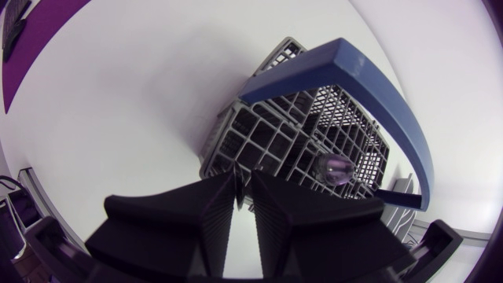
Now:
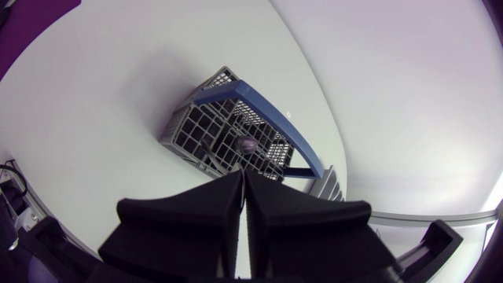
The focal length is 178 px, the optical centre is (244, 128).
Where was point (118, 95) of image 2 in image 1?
[140, 97]
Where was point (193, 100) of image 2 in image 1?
[240, 95]
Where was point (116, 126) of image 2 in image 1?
[140, 139]
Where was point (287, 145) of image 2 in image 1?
[379, 153]
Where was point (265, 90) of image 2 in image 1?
hidden
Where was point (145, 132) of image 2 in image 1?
[179, 145]
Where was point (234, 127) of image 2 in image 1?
[314, 139]
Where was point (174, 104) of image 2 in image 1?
[220, 104]
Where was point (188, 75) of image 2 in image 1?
[236, 63]
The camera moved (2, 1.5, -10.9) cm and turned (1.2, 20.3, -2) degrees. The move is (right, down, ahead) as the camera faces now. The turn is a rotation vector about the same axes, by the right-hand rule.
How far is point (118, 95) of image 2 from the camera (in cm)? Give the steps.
In image 1: (140, 97)
Lens distortion: too large to triangulate
Depth by eye: about 26.3 cm
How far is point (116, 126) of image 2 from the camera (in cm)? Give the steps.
In image 1: (140, 139)
Lens distortion: too large to triangulate
Depth by eye: about 26.0 cm
